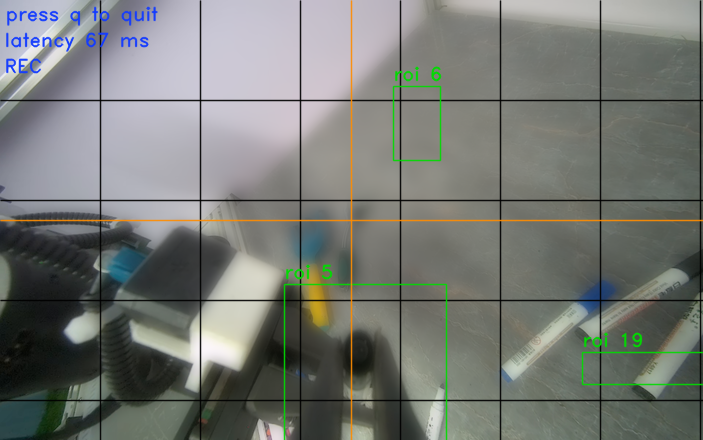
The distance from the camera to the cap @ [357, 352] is 83 mm.
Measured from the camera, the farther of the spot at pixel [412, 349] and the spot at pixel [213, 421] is the spot at pixel [412, 349].
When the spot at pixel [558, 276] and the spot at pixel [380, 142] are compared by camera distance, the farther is the spot at pixel [380, 142].
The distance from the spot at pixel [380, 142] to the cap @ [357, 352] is 455 mm.
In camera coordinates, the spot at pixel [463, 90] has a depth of 460 mm.
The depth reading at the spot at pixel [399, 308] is 338 mm.
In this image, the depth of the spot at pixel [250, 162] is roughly 652 mm.
